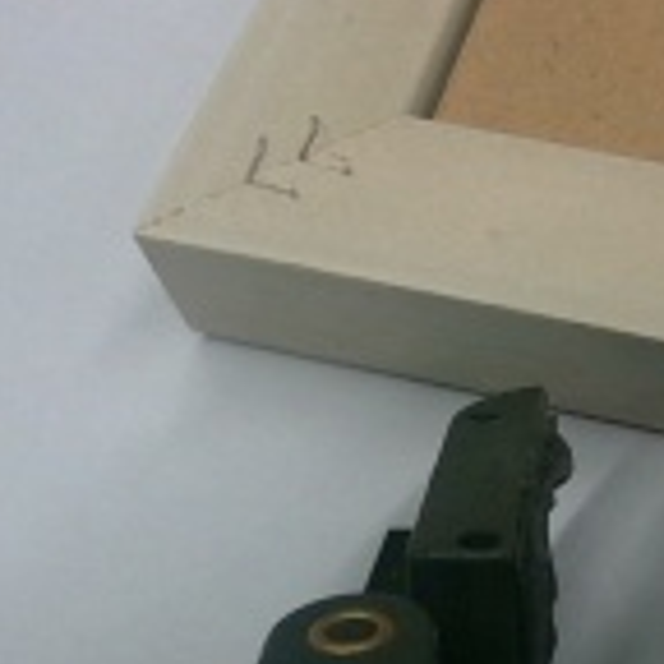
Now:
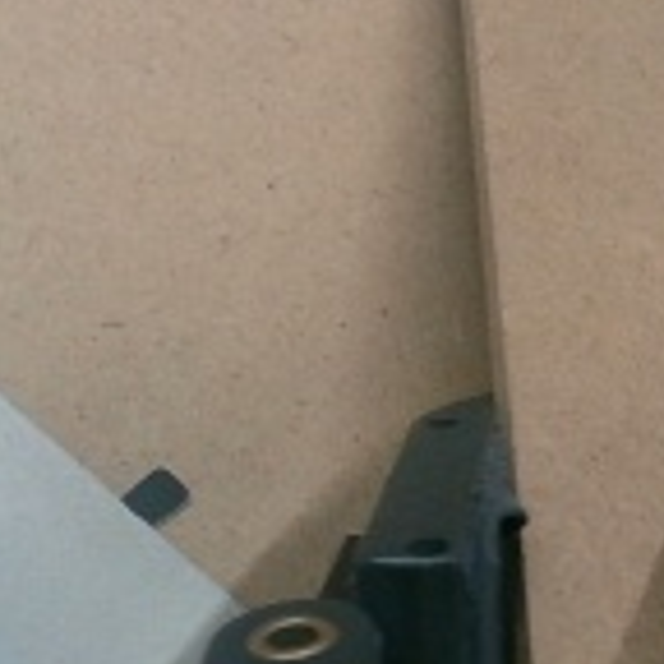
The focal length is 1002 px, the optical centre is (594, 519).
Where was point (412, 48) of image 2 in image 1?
out of view
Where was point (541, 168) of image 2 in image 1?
out of view
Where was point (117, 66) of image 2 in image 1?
out of view
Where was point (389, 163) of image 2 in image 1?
out of view
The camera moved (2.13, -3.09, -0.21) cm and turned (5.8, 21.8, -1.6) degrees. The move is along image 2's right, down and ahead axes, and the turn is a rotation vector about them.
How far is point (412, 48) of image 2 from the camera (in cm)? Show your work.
In image 1: out of view, so can't triangulate
Estimated depth ≈ 16.3 cm
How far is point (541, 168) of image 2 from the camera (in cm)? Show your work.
In image 1: out of view, so can't triangulate
Estimated depth ≈ 13.7 cm
